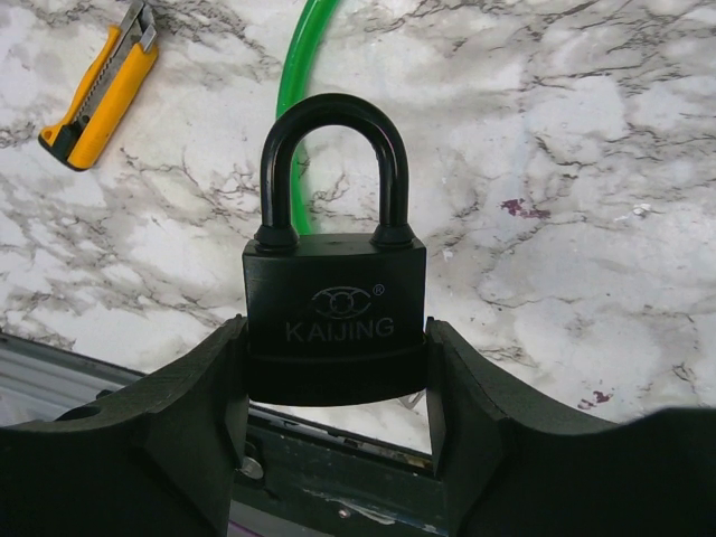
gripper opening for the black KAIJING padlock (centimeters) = 5.1
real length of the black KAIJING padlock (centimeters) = 8.7
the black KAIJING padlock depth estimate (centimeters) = 12.1
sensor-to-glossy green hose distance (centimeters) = 23.1
